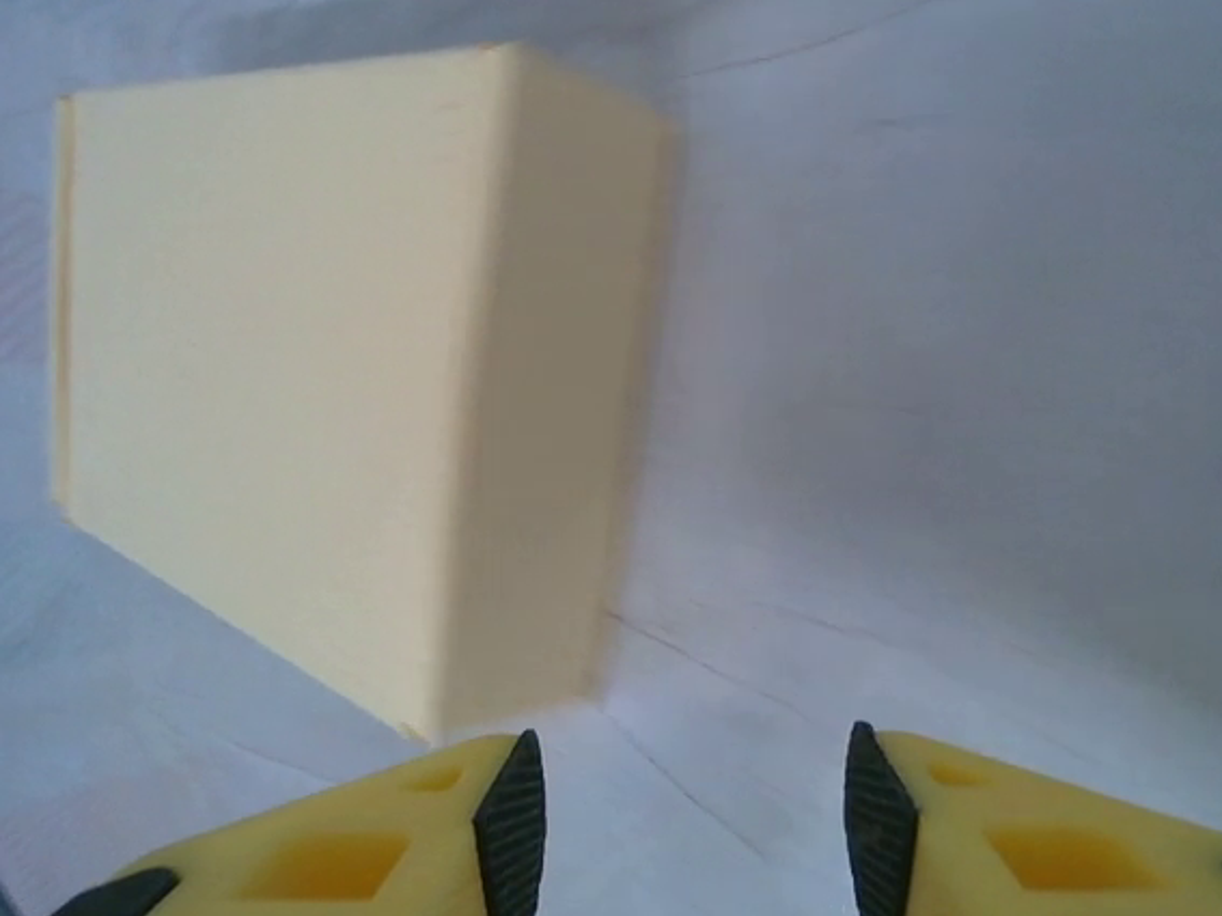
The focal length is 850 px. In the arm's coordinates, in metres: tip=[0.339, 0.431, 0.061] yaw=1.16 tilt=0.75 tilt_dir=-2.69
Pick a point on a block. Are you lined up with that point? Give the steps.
Block: at (352, 287)
Where the gripper would land, going straight down: (862, 686)
Offset right in the picture ≈ -0.064 m
Offset up in the picture ≈ 0.063 m
Picture right, in the arm's axes = (cos(yaw), sin(yaw)) = (cos(1.16), sin(1.16)) = (0.399, 0.917)
Picture up, in the arm's axes = (-sin(yaw), cos(yaw)) = (-0.917, 0.399)
Move = offset right × picture right + offset up × picture up = -0.064 × (0.399, 0.917) + 0.063 × (-0.917, 0.399) = (-0.083, -0.034) m
New position = tip + move = (0.339, 0.431) + (-0.083, -0.034) = (0.256, 0.397) m
Distance to move = √((-0.083)² + (-0.034)²) = 0.090 m
Lined up (within 0.02 m)? 0.090 ≥ 0.02, so no
